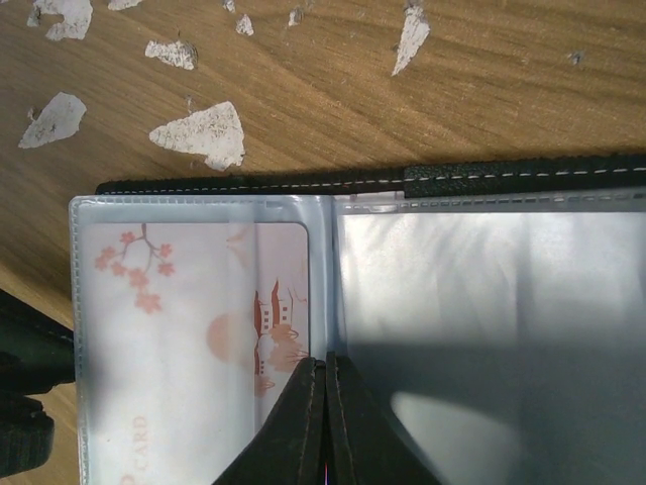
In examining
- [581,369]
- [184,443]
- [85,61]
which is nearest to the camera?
[581,369]

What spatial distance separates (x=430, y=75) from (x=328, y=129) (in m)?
0.026

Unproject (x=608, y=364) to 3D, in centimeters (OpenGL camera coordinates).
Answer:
(5.1, -2.1, -7.0)

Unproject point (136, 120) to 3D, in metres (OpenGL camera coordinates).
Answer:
(-0.057, 0.038, -0.120)

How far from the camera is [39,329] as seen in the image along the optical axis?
0.103 metres

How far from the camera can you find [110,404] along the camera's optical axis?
3.85 inches

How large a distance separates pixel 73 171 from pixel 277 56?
0.274ft

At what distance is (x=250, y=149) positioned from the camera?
0.104m

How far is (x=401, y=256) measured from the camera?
8.3 centimetres

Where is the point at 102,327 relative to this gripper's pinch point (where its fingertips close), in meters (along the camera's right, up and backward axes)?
(-0.055, 0.012, -0.001)

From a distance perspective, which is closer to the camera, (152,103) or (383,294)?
(383,294)

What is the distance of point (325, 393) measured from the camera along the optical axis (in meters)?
0.077

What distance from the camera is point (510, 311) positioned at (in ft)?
0.247

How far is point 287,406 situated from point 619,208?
68 millimetres

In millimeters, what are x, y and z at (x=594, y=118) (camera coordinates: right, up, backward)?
(51, 24, -74)

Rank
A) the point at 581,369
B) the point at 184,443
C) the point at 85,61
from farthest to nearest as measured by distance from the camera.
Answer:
the point at 85,61
the point at 184,443
the point at 581,369

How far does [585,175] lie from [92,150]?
5.44 inches

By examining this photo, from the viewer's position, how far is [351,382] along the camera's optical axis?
77 mm

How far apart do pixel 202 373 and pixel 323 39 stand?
0.281 feet

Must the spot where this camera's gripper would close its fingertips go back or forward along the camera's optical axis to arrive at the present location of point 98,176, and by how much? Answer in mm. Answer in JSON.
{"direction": "forward", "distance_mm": 32}

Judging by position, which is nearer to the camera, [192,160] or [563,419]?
[563,419]

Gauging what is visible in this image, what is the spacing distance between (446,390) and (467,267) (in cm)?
2.6

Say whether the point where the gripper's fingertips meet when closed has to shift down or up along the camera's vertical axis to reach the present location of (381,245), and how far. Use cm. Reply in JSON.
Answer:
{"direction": "up", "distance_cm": 3.3}

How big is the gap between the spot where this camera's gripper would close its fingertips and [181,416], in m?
0.037

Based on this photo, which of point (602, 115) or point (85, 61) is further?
point (85, 61)

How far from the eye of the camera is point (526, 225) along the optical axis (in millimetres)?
73

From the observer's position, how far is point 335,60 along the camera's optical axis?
9.4cm
